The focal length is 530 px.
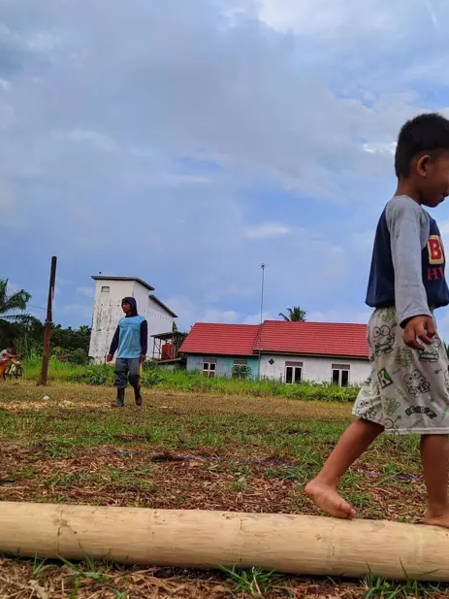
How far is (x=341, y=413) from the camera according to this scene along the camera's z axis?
12.1 metres

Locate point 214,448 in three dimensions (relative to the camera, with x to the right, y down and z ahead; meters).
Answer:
(-0.08, 1.20, 4.21)

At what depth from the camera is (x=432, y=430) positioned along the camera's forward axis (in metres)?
1.89

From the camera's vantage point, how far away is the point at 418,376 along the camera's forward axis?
197 cm

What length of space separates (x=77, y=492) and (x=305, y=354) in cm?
2838

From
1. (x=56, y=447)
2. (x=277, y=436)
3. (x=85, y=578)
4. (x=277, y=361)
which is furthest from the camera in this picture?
(x=277, y=361)

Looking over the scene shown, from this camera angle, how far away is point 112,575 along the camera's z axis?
168 cm

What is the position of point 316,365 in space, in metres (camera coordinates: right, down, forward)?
(5.36, 3.85, 30.26)

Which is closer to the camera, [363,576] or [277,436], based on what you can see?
[363,576]

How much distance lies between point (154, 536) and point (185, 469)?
61.6 inches

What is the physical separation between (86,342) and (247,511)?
50.3 meters

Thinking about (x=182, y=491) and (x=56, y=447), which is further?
(x=56, y=447)

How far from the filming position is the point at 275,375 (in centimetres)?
3059

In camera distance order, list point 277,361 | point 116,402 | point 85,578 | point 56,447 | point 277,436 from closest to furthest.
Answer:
point 85,578
point 56,447
point 277,436
point 116,402
point 277,361

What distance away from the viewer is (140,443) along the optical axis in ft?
14.2

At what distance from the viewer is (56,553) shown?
1764 millimetres

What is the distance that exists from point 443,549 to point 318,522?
42 centimetres

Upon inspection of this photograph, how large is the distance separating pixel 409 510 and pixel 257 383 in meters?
20.3

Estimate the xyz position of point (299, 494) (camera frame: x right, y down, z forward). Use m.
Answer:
(0.39, 1.03, 2.71)

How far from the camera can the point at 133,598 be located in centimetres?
154

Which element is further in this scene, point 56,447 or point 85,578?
point 56,447

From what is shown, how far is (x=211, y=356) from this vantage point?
3191 cm

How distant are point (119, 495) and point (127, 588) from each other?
0.97 meters
